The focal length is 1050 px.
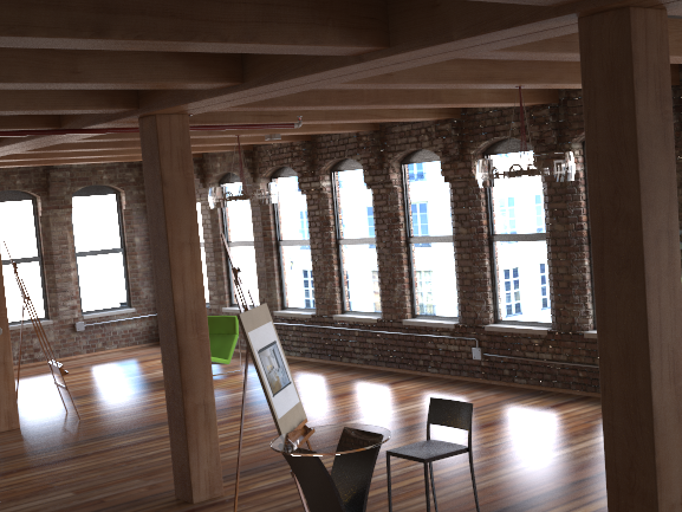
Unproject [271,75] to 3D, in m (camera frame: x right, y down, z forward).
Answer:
(-0.44, -1.14, 6.64)

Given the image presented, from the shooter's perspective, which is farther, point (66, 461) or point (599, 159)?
point (66, 461)

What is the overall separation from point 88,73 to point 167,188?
204 cm

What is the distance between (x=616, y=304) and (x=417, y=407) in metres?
6.59

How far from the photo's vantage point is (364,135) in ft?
43.7

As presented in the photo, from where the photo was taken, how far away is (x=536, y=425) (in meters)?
10.0

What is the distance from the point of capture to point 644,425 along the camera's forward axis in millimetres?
4789

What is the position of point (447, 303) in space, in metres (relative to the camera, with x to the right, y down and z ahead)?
(1.32, 0.59, 12.97)

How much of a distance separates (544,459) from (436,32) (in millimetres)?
4548

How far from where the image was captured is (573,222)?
36.4ft

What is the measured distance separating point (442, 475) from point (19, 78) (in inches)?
182

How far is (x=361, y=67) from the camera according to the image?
6.18 metres

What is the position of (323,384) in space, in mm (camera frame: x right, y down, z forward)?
(-221, 1616, 13094)

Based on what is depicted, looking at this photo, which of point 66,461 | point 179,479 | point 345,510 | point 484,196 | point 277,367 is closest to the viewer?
point 345,510

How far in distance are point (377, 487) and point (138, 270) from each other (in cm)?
1071

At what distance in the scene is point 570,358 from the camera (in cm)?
1128

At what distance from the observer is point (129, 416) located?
1209 centimetres

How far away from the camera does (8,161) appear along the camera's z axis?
1488 centimetres

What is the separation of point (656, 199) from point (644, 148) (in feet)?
0.80

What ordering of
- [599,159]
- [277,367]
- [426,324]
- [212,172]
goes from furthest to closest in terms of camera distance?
[212,172], [426,324], [277,367], [599,159]

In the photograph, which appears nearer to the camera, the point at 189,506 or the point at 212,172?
the point at 189,506

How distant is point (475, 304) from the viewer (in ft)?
40.5

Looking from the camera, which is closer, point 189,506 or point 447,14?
point 447,14
